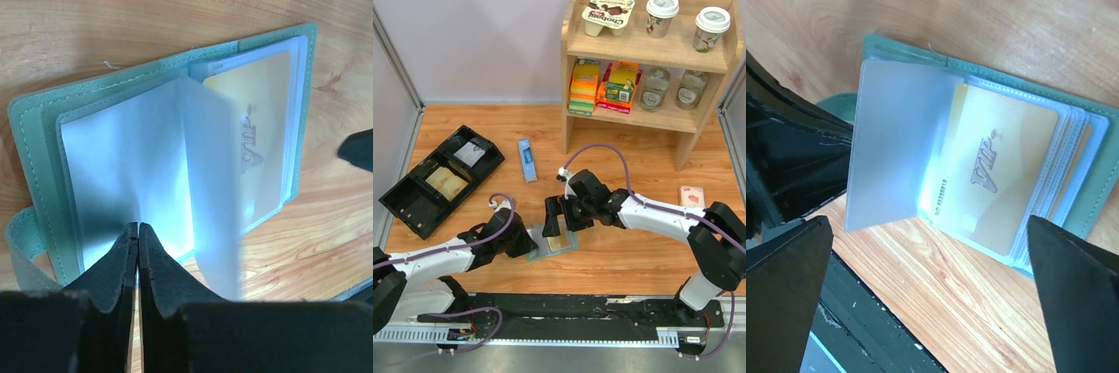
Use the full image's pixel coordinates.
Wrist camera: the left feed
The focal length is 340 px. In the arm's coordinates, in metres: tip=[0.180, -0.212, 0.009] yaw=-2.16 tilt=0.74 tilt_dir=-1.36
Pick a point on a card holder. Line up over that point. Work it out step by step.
Card holder: pixel (32, 148)
Spot straight below the gripper: (128, 223)
Gap right in the image ≈ -0.043 m
Gap up in the image ≈ 0.042 m
Image right, in the arm's axes = (cos(yaw), sin(yaw)) = (cos(-2.16), sin(-2.16)) = (-0.556, -0.831)
Image up, in the arm's axes = (-sin(yaw), cos(yaw)) = (0.831, -0.556)
Move = gap right * image right + gap up * image up = -0.043 * (-0.556, -0.831) + 0.042 * (0.831, -0.556) = (0.059, 0.012) m
Goal = tip + move = (0.180, -0.212) + (0.059, 0.012) = (0.239, -0.200) m
Length of the move = sqrt(0.059^2 + 0.012^2) = 0.060 m
Lined up before the move (within 0.02 m)? 0.060 >= 0.02, so no
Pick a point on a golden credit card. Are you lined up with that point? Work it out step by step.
Golden credit card: pixel (263, 140)
Spot straight below the gripper: (128, 223)
Gap right in the image ≈ 0.066 m
Gap up in the image ≈ 0.034 m
Image right, in the arm's axes = (cos(yaw), sin(yaw)) = (cos(-2.16), sin(-2.16)) = (-0.556, -0.831)
Image up, in the arm's axes = (-sin(yaw), cos(yaw)) = (0.831, -0.556)
Move = gap right * image right + gap up * image up = 0.066 * (-0.556, -0.831) + 0.034 * (0.831, -0.556) = (-0.008, -0.074) m
Goal = tip + move = (0.180, -0.212) + (-0.008, -0.074) = (0.172, -0.286) m
Length of the move = sqrt((-0.008)^2 + (-0.074)^2) = 0.074 m
Lined up (within 0.02 m)? 0.074 >= 0.02, so no
